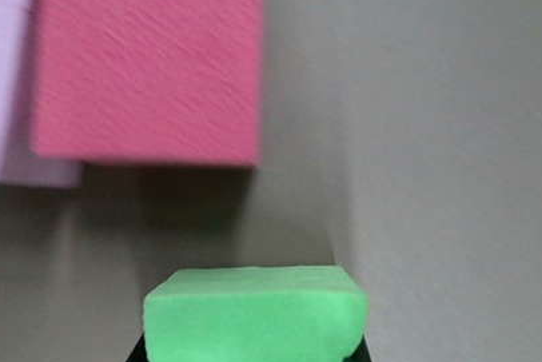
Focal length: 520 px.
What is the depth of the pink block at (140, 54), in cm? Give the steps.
True span: about 5.9 cm
Endpoints: (37, 51), (259, 58)
Span in the image = sqrt((259 - 37)^2 + (58 - 51)^2) = 222 px
Distance = focal length * true span / span in the image = 520 * 5.9 / 222 = 13.8 cm
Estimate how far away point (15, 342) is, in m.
0.192
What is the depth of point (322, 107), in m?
0.201
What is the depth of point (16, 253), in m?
0.194
